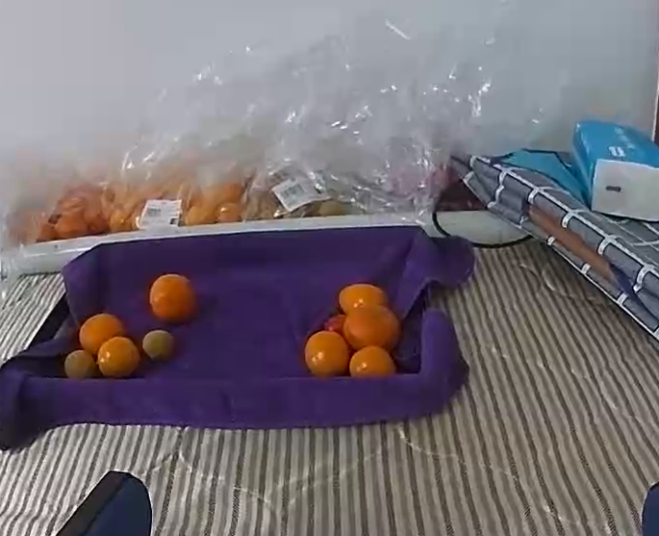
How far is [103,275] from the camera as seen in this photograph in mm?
554

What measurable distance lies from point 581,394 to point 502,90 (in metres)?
0.42

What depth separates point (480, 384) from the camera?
0.41 m

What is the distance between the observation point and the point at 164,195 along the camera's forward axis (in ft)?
2.17

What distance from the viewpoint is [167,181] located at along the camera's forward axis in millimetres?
670

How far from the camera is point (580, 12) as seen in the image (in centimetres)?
62.8

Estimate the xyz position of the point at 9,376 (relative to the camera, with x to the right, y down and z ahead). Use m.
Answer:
(-0.248, 0.078, 0.402)

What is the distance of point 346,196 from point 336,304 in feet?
0.47

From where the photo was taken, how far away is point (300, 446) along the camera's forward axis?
379 millimetres

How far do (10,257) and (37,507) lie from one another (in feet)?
1.13

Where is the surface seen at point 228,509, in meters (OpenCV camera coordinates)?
(-0.065, 0.147, 0.341)

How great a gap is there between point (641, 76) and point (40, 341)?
0.74m

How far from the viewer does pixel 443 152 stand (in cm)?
55.0

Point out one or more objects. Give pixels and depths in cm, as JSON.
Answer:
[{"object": "blue tissue box", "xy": [627, 168], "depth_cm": 50.0}, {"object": "purple cloth", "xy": [232, 395], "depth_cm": 38.6}]

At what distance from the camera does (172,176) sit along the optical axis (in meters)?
0.67

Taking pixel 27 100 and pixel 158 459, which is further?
pixel 27 100

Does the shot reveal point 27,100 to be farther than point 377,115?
Yes

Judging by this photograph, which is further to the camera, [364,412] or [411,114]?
[411,114]
